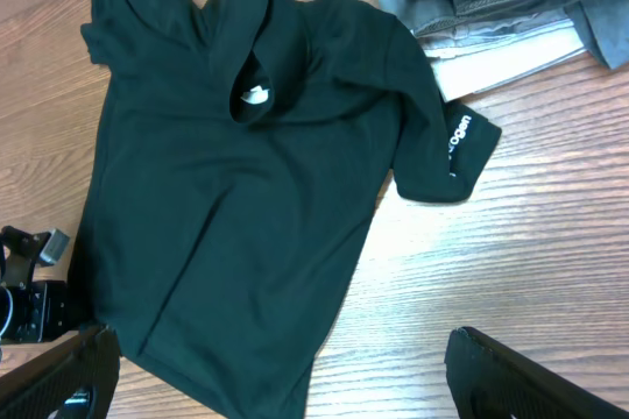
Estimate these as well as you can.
> For alignment with the dark fabric @ (615, 23), how should the TCP move sideways and vertically in the tool frame?
right 24.7 cm, up 8.0 cm
> How far forward must the end effector still travel before its fingertips come level with the white logo @ (460, 133)?
26.6 cm
> Is the black fabric @ (234, 186) on the gripper's right or left side?
left
> What's the range from the camera to the dark fabric @ (615, 23)?
27.9 cm
> how far forward along the gripper's axis is the black fabric @ (234, 186) relative to the finger tips
33.7 cm
> Where's the white logo @ (460, 133) relative to the claw, left or right?
right
